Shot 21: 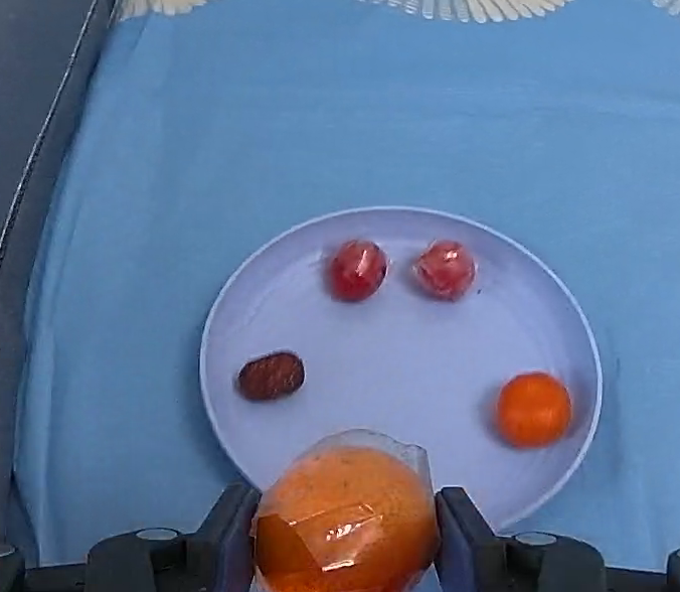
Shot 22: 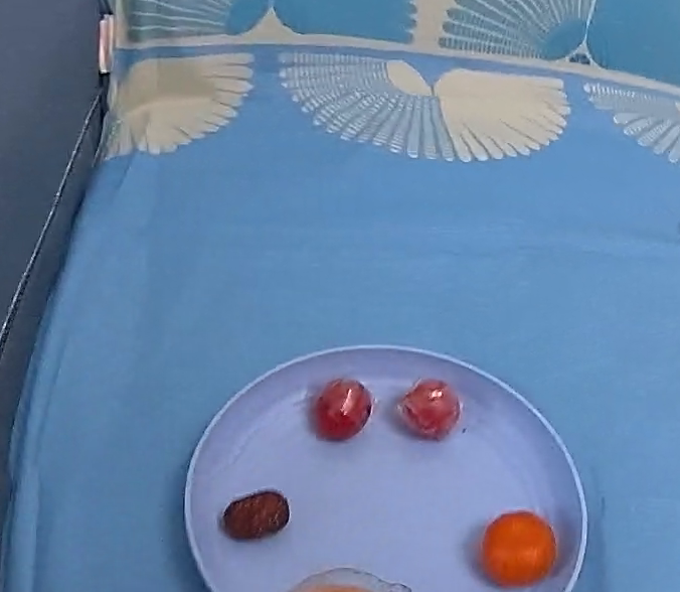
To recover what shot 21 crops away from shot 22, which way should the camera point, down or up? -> up
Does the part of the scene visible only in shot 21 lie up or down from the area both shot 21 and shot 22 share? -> down
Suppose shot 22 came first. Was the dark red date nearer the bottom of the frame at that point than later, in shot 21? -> yes
